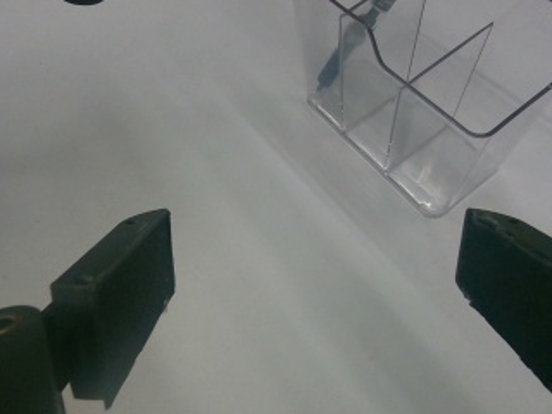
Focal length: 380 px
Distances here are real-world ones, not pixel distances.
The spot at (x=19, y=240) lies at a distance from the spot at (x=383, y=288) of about 25.1 centimetres.
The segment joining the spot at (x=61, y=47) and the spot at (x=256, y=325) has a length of 32.1 centimetres.
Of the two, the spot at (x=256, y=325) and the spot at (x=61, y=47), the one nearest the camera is the spot at (x=256, y=325).
